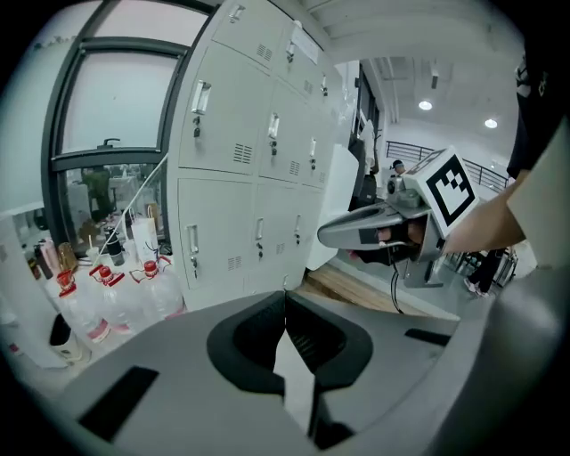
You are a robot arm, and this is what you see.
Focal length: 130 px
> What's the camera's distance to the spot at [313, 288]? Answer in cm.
121.6 cm
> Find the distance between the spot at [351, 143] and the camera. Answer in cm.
144.4 cm
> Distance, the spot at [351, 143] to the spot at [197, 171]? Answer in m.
1.790 m
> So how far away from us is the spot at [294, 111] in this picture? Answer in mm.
528 mm
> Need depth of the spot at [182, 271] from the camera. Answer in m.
0.418 m
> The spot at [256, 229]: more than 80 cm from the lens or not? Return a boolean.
false
